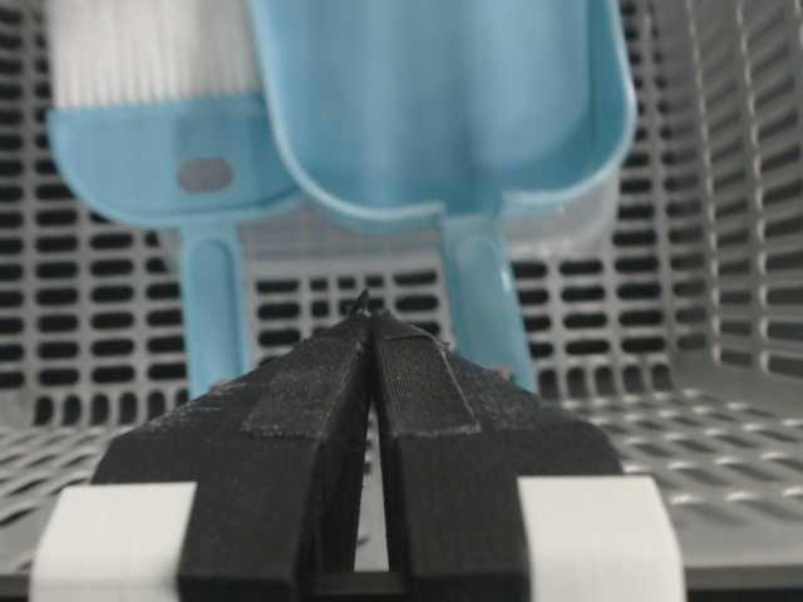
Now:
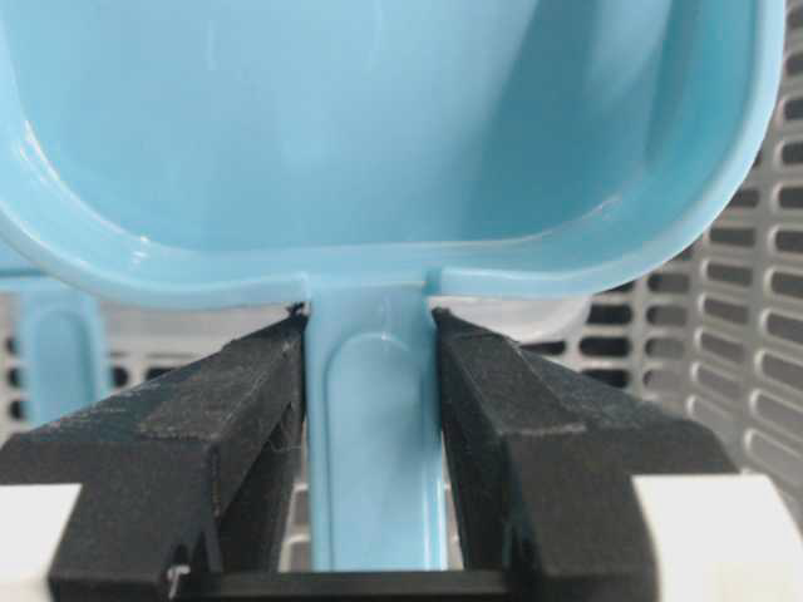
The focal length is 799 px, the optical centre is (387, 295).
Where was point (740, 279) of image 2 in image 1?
[739, 206]
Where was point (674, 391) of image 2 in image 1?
[703, 320]
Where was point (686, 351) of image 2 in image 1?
[708, 283]
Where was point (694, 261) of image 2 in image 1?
[703, 209]
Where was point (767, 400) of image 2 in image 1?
[774, 292]
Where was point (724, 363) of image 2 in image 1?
[738, 278]
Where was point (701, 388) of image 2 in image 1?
[724, 307]
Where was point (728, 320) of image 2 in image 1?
[735, 243]
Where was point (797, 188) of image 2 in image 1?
[769, 121]
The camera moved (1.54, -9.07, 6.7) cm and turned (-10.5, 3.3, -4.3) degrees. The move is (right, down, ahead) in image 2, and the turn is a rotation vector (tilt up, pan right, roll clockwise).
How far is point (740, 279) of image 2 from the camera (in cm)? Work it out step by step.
Same point in image 1: (739, 206)
Lens distortion: small
With the camera's turn undone = (739, 206) rotated by (10.5, -3.3, 4.3) degrees = (708, 83)
Parallax in y = 83 − 279 = -196 px
Pixels from centre = 83 − 295 = -212 px
Depth = (focal length × move down − pixels from centre × move ahead) / parallax = (799 × (-9.07) − (-212) × 6.7) / (-196) = (-7246.93 − (-1420.4)) / (-196) = -5826.53 / (-196) = 29.7 cm
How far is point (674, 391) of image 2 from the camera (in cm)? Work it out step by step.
Same point in image 1: (703, 320)
Lens distortion: small
With the camera's turn undone = (703, 320) rotated by (10.5, -3.3, 4.3) degrees = (656, 196)
Parallax in y = 196 − 391 = -195 px
Pixels from centre = 196 − 295 = -99 px
Depth = (focal length × move down − pixels from centre × move ahead) / parallax = (799 × (-9.07) − (-99) × 6.7) / (-195) = (-7246.93 − (-663.3)) / (-195) = -6583.63 / (-195) = 33.8 cm
